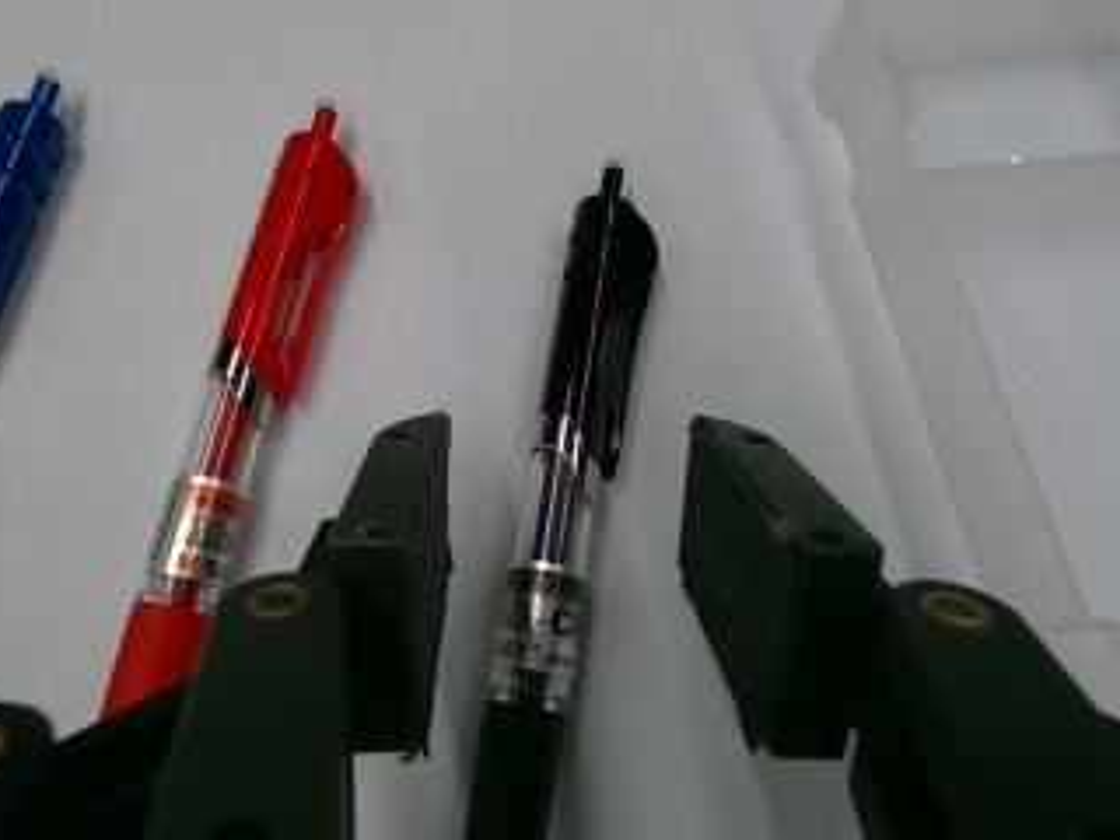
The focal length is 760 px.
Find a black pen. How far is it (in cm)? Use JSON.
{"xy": [610, 250], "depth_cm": 13.3}
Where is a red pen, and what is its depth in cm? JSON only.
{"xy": [299, 236], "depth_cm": 13.2}
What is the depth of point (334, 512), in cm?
12.4
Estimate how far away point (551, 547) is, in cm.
11.3
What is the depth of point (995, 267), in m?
0.14
